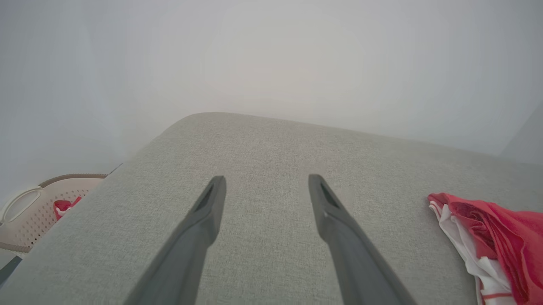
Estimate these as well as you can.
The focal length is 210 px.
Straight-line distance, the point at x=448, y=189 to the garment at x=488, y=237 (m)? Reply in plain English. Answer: The distance from the point at x=448, y=189 to the garment at x=488, y=237 is 0.12 m.
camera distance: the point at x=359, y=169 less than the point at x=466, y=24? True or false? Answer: true
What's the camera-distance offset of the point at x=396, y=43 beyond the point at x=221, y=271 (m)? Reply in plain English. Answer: The extra depth of the point at x=396, y=43 over the point at x=221, y=271 is 0.33 m.
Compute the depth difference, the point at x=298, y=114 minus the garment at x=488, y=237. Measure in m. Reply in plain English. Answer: With the garment at x=488, y=237 set to zero depth, the point at x=298, y=114 sits at 0.46 m.
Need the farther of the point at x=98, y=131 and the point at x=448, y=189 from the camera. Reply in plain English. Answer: Of the two, the point at x=98, y=131 and the point at x=448, y=189, the farther is the point at x=98, y=131.
